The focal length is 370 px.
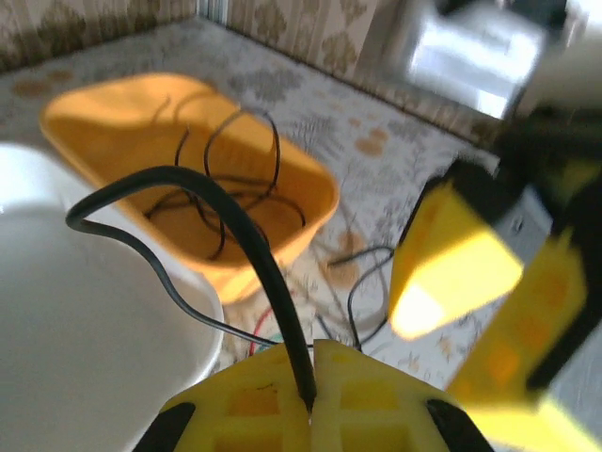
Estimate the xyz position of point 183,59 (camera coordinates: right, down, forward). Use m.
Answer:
(-0.177, -0.245, 0.535)

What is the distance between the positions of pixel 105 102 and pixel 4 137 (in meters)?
0.112

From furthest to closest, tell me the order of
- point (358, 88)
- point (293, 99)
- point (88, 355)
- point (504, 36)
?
point (358, 88) → point (293, 99) → point (88, 355) → point (504, 36)

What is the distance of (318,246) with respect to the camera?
0.357m

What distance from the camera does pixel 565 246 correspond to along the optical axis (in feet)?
0.298

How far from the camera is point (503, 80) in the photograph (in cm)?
9.3

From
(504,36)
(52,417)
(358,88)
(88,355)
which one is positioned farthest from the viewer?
(358,88)

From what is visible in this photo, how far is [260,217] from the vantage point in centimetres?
35.9

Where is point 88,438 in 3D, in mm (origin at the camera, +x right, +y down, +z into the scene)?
(-128, 125, 215)

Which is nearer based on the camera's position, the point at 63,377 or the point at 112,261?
the point at 63,377

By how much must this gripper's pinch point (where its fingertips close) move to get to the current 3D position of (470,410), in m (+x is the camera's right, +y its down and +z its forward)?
(0.044, 0.016, 0.006)

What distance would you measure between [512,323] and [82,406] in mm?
246

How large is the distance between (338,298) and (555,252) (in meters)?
0.239

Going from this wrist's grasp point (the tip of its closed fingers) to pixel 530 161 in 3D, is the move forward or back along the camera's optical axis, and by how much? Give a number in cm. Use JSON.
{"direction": "forward", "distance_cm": 2.9}

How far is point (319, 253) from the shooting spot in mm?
351

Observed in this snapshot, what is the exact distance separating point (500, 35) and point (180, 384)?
0.255 metres

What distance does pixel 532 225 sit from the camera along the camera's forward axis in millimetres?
146

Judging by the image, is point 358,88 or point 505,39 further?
point 358,88

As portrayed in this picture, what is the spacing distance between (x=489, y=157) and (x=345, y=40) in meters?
0.303

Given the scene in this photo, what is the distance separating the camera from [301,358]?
0.205ft

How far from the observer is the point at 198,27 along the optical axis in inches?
24.35

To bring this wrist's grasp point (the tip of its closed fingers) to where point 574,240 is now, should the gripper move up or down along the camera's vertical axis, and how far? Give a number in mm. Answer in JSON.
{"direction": "up", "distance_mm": 31}

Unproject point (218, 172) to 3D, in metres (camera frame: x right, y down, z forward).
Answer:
(-0.090, -0.057, 0.388)

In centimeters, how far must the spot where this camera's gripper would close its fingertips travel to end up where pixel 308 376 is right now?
3.1

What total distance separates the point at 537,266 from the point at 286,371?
0.236 ft

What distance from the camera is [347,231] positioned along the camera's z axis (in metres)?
0.379
